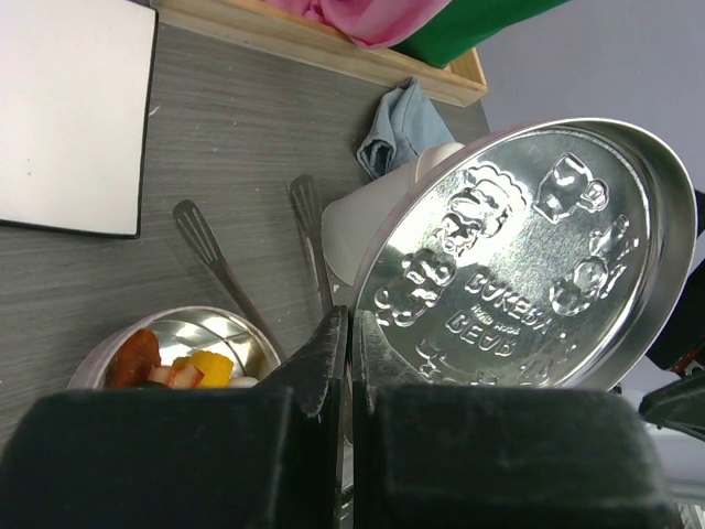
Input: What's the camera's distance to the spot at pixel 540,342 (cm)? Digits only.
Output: 18
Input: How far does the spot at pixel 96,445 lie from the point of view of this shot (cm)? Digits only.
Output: 3
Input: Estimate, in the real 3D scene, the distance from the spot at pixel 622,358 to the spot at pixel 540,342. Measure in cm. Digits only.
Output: 4
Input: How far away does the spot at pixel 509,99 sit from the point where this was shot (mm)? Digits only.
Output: 859
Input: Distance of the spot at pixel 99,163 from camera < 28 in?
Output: yes
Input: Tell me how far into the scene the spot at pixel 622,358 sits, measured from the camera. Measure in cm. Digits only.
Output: 18
